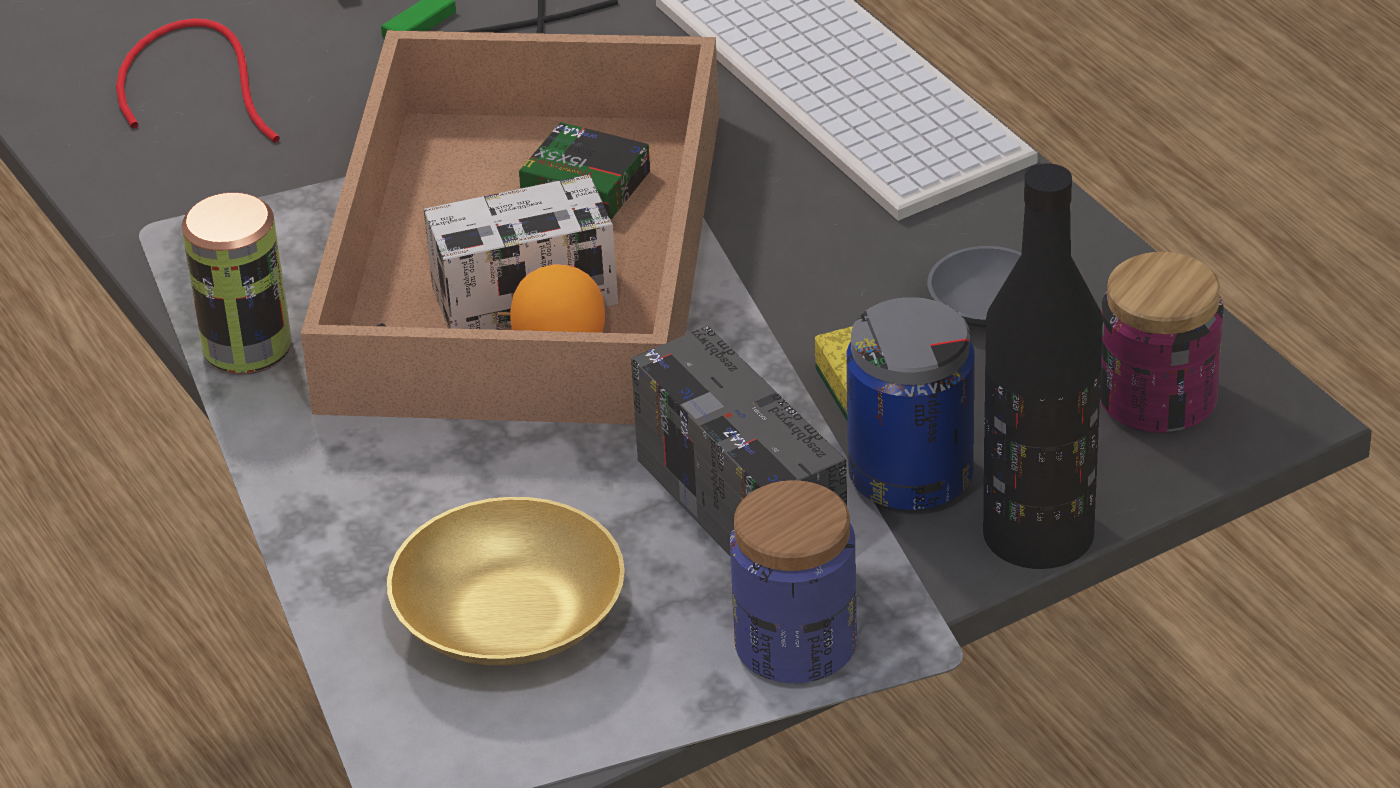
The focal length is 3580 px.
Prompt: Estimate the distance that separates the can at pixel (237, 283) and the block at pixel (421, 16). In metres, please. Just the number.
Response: 0.46

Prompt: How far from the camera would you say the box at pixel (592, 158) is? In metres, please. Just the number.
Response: 2.75

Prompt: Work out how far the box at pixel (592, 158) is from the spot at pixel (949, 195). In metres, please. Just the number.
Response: 0.28

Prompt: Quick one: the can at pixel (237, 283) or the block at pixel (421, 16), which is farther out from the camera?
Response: block

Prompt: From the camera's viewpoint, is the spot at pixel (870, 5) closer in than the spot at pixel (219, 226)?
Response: No

